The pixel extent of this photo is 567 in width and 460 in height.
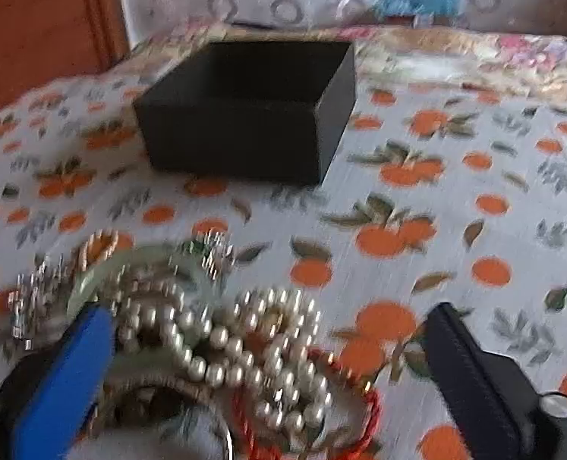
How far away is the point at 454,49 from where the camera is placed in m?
1.250

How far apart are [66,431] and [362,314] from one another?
158mm

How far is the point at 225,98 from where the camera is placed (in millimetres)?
394

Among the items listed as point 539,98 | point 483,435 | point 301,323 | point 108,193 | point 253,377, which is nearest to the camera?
point 483,435

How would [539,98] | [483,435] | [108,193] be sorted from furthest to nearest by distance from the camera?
[539,98], [108,193], [483,435]

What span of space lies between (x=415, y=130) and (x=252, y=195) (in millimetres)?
138

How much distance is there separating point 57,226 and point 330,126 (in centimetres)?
19.4

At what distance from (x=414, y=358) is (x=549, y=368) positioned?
64 millimetres

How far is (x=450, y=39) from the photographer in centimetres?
128.7

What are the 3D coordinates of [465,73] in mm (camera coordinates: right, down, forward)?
(492, -411, 1135)

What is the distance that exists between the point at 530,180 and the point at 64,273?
0.980 ft

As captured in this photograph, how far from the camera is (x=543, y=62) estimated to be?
1153 mm

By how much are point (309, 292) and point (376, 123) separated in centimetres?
17.6

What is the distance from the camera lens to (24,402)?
0.236ft

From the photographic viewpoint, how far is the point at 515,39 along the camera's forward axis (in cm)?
126.9

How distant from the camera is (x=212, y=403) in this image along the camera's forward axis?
17.5 cm

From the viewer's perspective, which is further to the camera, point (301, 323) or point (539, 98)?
point (539, 98)

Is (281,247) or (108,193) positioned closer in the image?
(281,247)

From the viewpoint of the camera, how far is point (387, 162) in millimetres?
310

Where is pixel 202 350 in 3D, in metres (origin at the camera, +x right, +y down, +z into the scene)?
(-0.035, 0.053, 0.198)

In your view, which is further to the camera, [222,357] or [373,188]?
[373,188]

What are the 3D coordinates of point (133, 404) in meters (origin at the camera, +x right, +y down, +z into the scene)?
(-0.060, 0.072, 0.175)

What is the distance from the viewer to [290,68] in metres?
0.365
